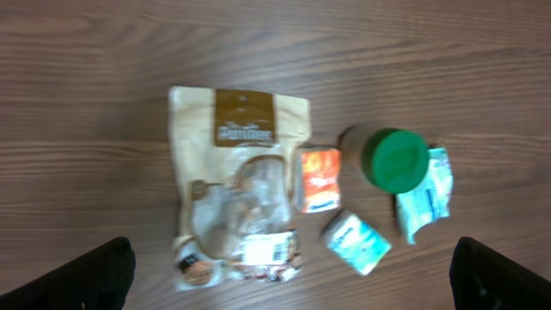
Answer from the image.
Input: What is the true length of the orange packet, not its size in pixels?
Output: 7.2 centimetres
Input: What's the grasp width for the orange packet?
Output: 4.6 centimetres
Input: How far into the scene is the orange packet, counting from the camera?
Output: 31.9 centimetres
